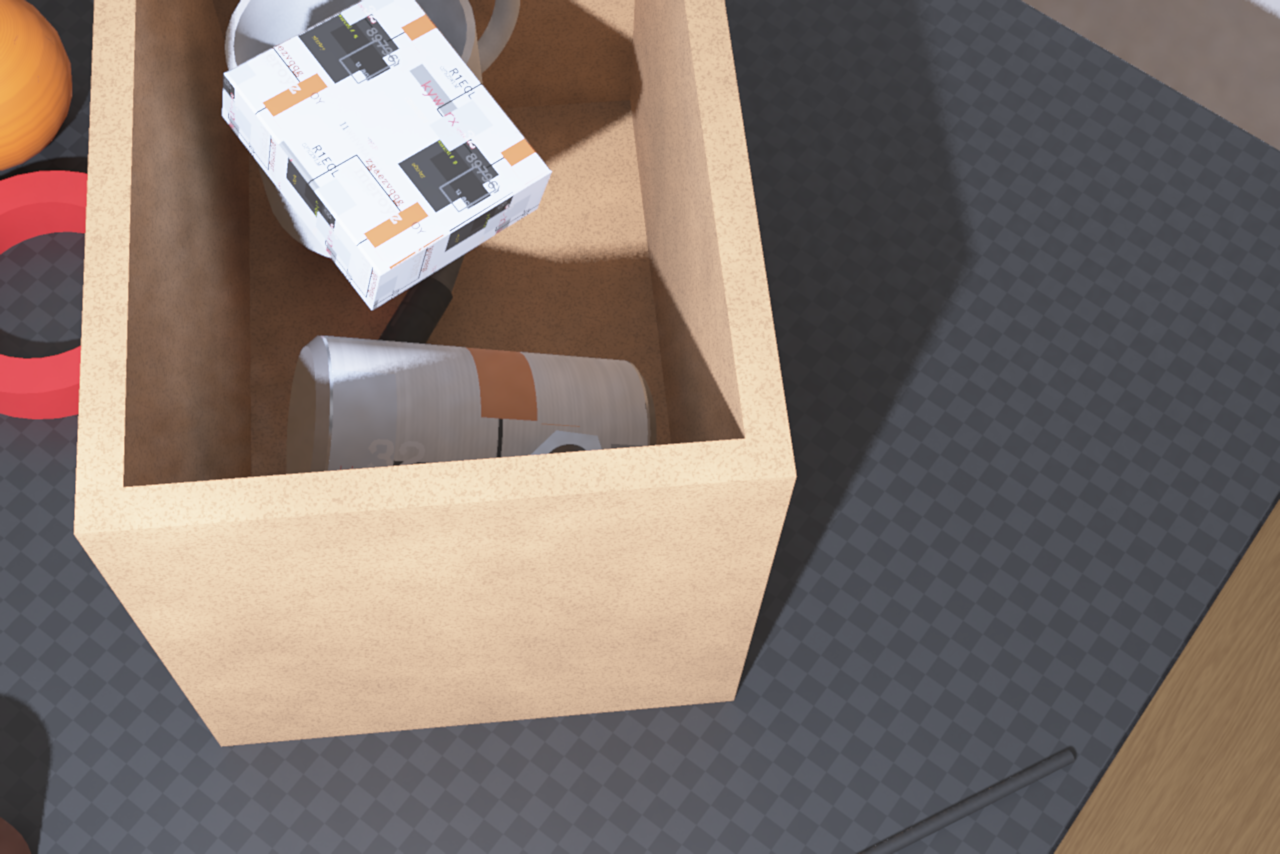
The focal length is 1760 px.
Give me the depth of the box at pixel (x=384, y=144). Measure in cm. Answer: approx. 58.4 cm
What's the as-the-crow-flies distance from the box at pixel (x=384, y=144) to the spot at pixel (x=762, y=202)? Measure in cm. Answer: approx. 25.3 cm
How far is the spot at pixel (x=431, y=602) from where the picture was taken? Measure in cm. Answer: approx. 55.9 cm
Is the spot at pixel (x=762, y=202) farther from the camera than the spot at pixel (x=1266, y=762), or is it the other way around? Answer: the spot at pixel (x=1266, y=762)
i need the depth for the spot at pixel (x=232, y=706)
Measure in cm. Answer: approx. 63.6 cm
